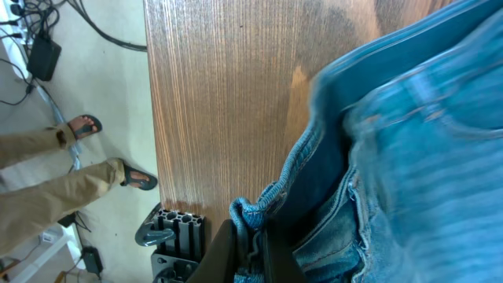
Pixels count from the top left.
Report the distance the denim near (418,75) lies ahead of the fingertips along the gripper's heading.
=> 12.6 centimeters in the pointing direction.
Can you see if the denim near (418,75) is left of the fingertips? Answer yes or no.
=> no
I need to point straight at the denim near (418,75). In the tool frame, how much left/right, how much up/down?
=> Shift 12.8 centimeters right and 3.3 centimeters up.
